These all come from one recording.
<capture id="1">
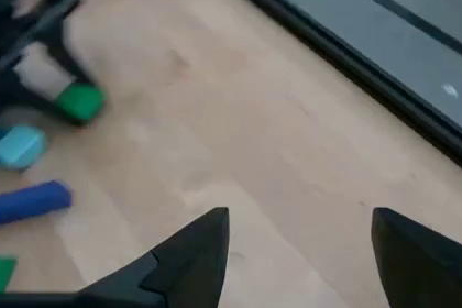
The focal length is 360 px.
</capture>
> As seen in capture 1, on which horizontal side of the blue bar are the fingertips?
right
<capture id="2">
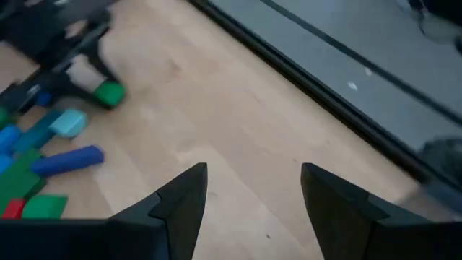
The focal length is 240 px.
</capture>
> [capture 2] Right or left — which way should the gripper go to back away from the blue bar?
right
